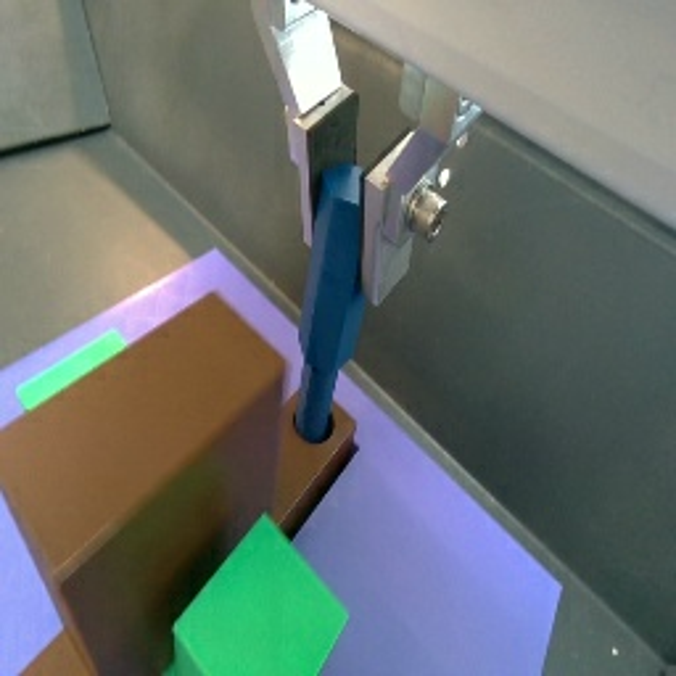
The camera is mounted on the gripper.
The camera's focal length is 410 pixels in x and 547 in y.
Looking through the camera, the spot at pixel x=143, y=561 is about 8.4 cm away.
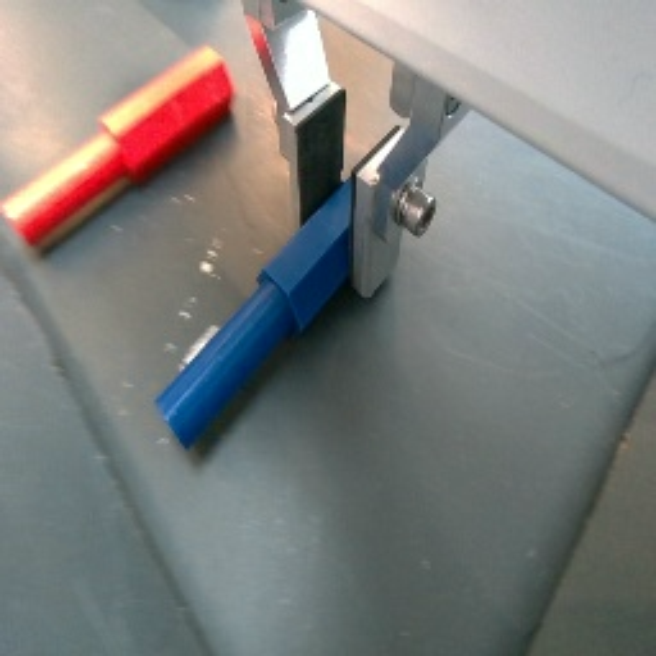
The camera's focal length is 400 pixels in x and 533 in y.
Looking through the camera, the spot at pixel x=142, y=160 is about 16.8 cm away.
